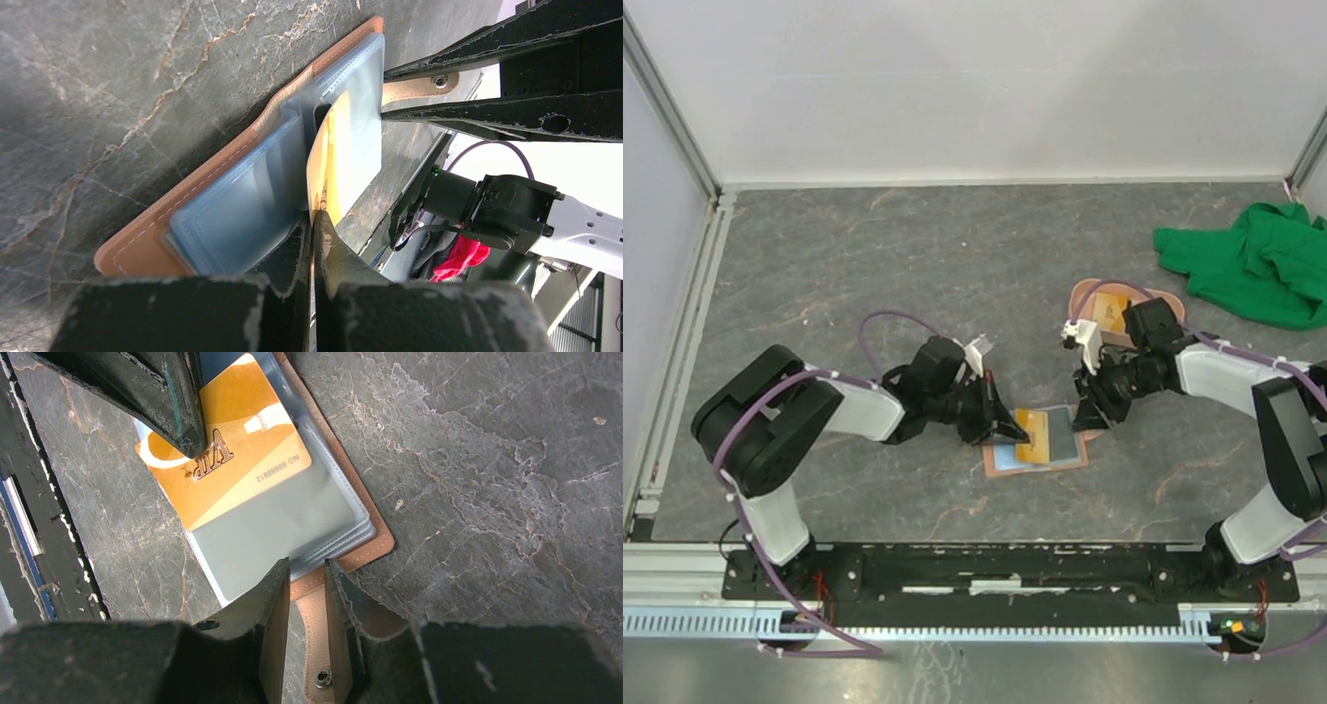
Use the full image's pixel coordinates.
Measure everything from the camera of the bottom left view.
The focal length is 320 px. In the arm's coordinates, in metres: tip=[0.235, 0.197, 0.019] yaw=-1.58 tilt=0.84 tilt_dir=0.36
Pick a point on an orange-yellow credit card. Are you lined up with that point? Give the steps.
Orange-yellow credit card: at (234, 469)
Going straight down, the gripper lands at: (309, 562)
Gap right in the picture ≈ -0.034 m
Gap up in the picture ≈ 0.045 m
Picture right, in the arm's axes = (cos(yaw), sin(yaw)) = (cos(-1.58), sin(-1.58)) = (-0.009, -1.000)
Picture up, in the arm's axes = (-sin(yaw), cos(yaw)) = (1.000, -0.009)
Move = gap right · picture right + gap up · picture up = -0.034 · (-0.009, -1.000) + 0.045 · (1.000, -0.009) = (0.045, 0.034) m
Goal = tip + move = (0.235, 0.197) + (0.045, 0.034) = (0.280, 0.231) m
Length of the move = √(0.045² + 0.034²) = 0.056 m
Lined up (within 0.02 m)? 0.056 ≥ 0.02, so no
